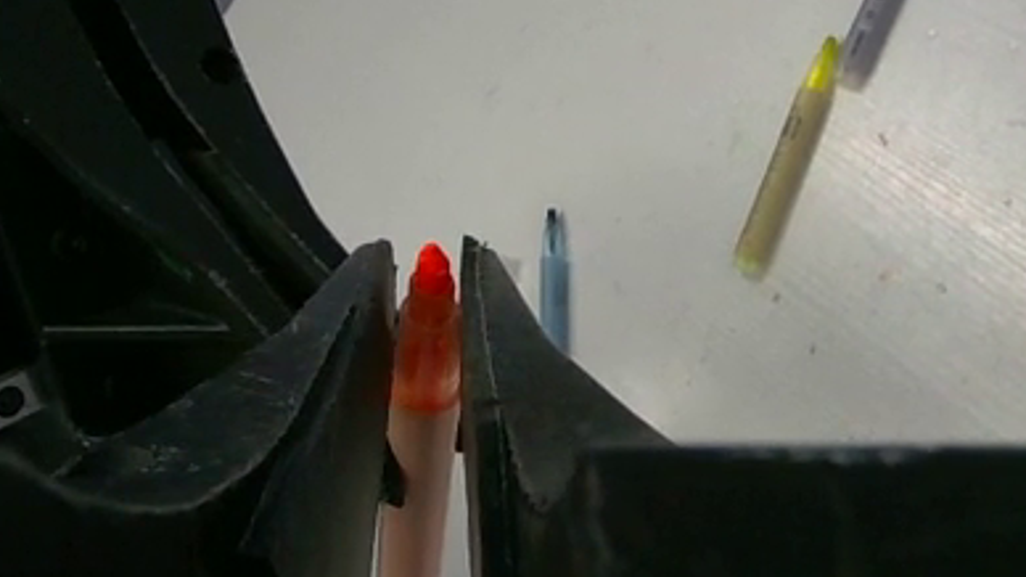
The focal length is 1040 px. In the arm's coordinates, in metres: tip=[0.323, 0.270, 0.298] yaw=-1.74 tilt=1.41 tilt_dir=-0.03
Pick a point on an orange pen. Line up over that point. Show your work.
Orange pen: at (427, 332)
Going straight down, the gripper lands at: (1023, 506)
Gap right in the image ≈ 0.002 m
Gap up in the image ≈ -0.010 m (measured parallel to the ground, though from here the point appears above the landing spot)
Image right, in the arm's axes = (cos(yaw), sin(yaw)) = (cos(-1.74), sin(-1.74)) = (-0.168, -0.986)
Image up, in the arm's axes = (-sin(yaw), cos(yaw)) = (0.986, -0.168)
Move = gap right * image right + gap up * image up = 0.002 * (-0.168, -0.986) + (-0.010) * (0.986, -0.168) = (-0.010, 0.000) m
Target = tip + move = (0.323, 0.270) + (-0.010, 0.000) = (0.313, 0.270) m
Distance to move = sqrt((-0.010)^2 + 0.000^2) = 0.010 m
Lined up before moving (within 0.02 m)? 0.010 < 0.02, so yes
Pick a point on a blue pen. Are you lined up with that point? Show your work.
Blue pen: at (556, 250)
Going straight down, the gripper lands at: (1023, 506)
Gap right in the image ≈ -0.179 m
Gap up in the image ≈ 0.135 m
Image right, in the arm's axes = (cos(yaw), sin(yaw)) = (cos(-1.74), sin(-1.74)) = (-0.168, -0.986)
Image up, in the arm's axes = (-sin(yaw), cos(yaw)) = (0.986, -0.168)
Move = gap right * image right + gap up * image up = -0.179 * (-0.168, -0.986) + 0.135 * (0.986, -0.168) = (0.163, 0.154) m
Target = tip + move = (0.323, 0.270) + (0.163, 0.154) = (0.486, 0.424) m
Distance to move = sqrt(0.163^2 + 0.154^2) = 0.224 m
Lined up (within 0.02 m)? 0.224 >= 0.02, so no
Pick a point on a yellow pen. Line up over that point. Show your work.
Yellow pen: at (802, 125)
Going straight down, the gripper lands at: (1023, 506)
Gap right in the image ≈ -0.050 m
Gap up in the image ≈ 0.155 m
Image right, in the arm's axes = (cos(yaw), sin(yaw)) = (cos(-1.74), sin(-1.74)) = (-0.168, -0.986)
Image up, in the arm's axes = (-sin(yaw), cos(yaw)) = (0.986, -0.168)
Move = gap right * image right + gap up * image up = -0.050 * (-0.168, -0.986) + 0.155 * (0.986, -0.168) = (0.161, 0.023) m
Target = tip + move = (0.323, 0.270) + (0.161, 0.023) = (0.484, 0.293) m
Distance to move = sqrt(0.161^2 + 0.023^2) = 0.163 m
Lined up before moving (within 0.02 m)? 0.163 >= 0.02, so no
